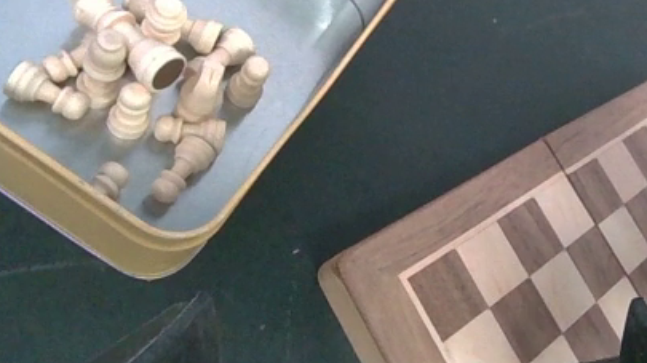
[INFO] the checkered wooden chessboard @ (510,293) side-to-side offset from the fingertips: Right 3.9 centimeters.
[INFO] approach-axis distance from the jaw tips to the checkered wooden chessboard @ (510,293): 15.8 centimeters.
